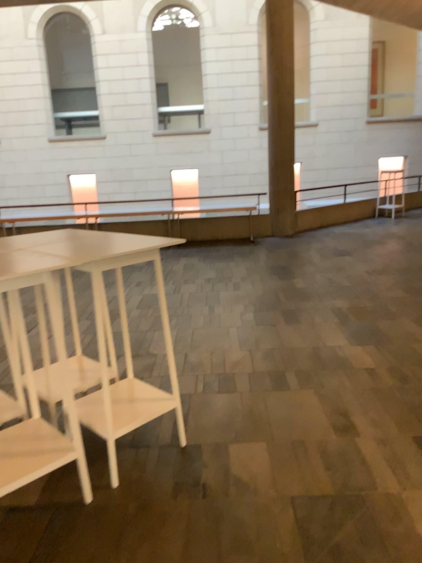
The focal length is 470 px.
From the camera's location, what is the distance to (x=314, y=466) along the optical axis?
7.95 feet

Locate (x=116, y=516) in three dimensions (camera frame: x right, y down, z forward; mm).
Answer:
(-430, 1108, 2139)

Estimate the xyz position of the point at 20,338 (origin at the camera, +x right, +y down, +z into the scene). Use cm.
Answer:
(-103, 34, 252)

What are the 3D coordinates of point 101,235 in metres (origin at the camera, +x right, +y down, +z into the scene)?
(-0.60, -0.22, 2.57)

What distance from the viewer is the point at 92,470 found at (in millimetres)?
2473

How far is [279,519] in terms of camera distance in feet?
6.80

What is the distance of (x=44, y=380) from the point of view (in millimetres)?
2879

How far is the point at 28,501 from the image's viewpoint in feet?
7.45

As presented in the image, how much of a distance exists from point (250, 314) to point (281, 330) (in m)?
0.55

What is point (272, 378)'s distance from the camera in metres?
3.47

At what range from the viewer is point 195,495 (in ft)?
7.41

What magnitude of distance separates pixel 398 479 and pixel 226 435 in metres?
0.94

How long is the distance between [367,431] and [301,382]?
0.72 meters

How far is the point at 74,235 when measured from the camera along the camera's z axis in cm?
250

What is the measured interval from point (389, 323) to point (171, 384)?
2.73 metres

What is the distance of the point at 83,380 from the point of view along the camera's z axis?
2928 millimetres

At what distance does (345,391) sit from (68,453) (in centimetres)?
190

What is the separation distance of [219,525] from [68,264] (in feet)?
4.46
